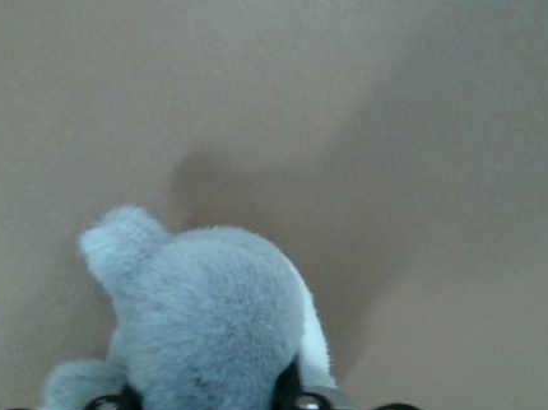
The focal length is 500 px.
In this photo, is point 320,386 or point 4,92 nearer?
point 320,386

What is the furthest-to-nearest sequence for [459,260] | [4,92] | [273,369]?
[459,260]
[4,92]
[273,369]

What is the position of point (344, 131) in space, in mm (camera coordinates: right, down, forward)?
(26, -27, 180)

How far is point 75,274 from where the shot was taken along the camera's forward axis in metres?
0.184

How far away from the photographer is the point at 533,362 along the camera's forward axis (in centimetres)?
20.0

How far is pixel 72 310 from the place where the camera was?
18.7 centimetres

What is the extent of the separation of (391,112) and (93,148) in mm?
109

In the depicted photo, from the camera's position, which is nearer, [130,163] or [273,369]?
[273,369]

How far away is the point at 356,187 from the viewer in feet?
0.606

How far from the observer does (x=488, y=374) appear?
0.658 feet

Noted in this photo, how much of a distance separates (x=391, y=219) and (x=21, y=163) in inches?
5.47

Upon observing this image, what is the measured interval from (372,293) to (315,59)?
0.298 ft

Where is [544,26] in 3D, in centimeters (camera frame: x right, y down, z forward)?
(9.6, -6.4, 17.5)

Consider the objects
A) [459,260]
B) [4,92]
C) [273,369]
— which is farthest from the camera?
[459,260]

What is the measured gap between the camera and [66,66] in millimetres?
170

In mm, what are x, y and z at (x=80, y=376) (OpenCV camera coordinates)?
(-54, 48, 137)

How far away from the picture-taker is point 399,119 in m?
0.180

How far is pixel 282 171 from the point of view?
0.183 m

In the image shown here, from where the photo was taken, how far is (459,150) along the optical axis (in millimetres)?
183

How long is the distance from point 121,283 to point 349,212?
8.9 centimetres

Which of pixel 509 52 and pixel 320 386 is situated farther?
pixel 509 52

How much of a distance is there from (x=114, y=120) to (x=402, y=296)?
12.7 cm

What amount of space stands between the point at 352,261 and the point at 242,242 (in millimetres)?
63
